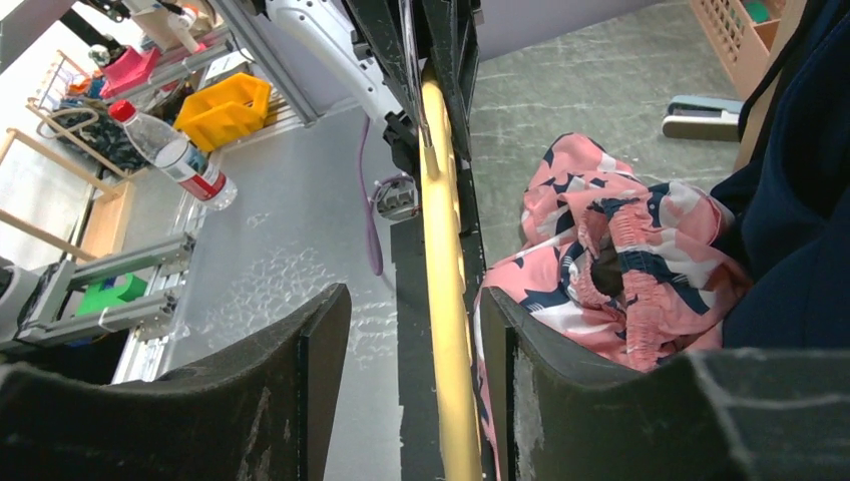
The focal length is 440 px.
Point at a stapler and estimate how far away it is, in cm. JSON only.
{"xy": [701, 119], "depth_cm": 52.0}
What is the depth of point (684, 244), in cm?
33.8
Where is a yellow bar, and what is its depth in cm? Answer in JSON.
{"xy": [441, 209], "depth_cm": 16.5}
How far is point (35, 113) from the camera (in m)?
2.355
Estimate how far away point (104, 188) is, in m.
2.573
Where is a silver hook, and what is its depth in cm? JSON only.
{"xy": [405, 24], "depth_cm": 19.9}
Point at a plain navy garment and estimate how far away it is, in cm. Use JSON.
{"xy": [786, 195], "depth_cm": 16.9}
